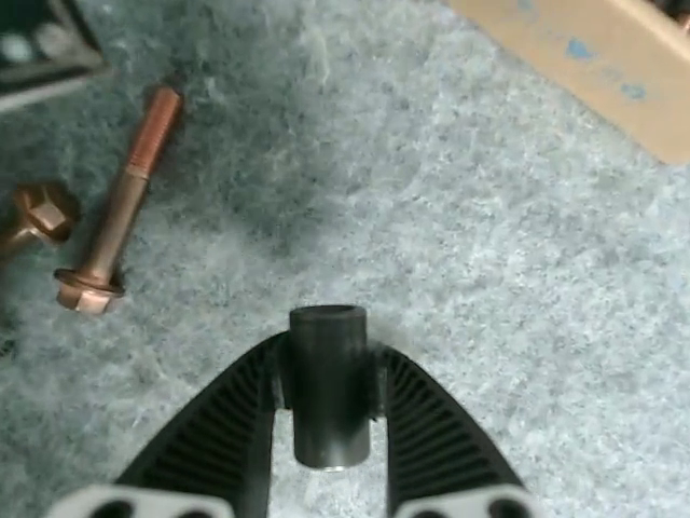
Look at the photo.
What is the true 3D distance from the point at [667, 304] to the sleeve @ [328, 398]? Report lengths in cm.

~15.1cm

